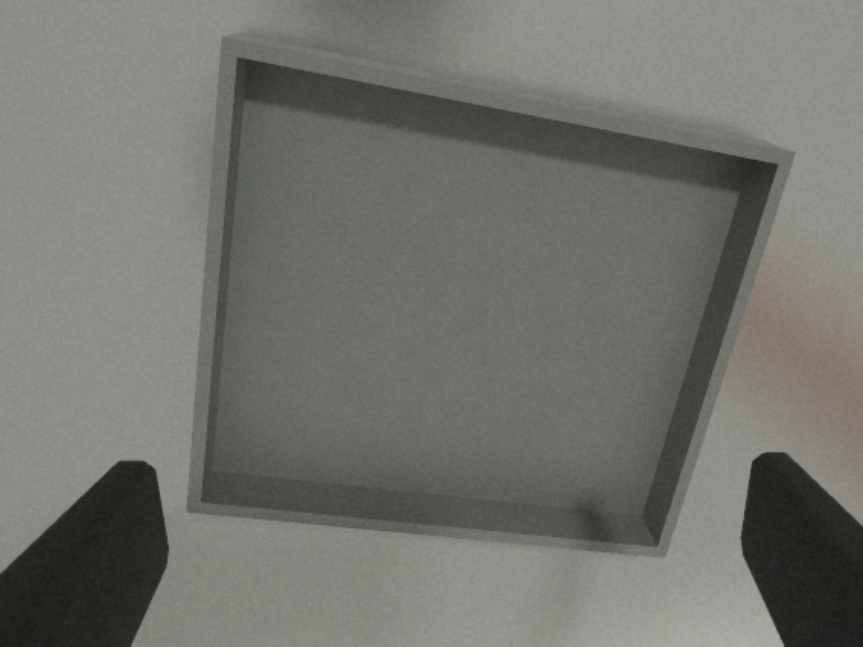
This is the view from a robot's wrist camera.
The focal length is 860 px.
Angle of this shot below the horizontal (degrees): 69
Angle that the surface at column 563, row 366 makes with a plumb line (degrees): 90
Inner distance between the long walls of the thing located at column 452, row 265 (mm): 81
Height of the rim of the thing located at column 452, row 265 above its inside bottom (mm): 12
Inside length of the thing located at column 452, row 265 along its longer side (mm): 92
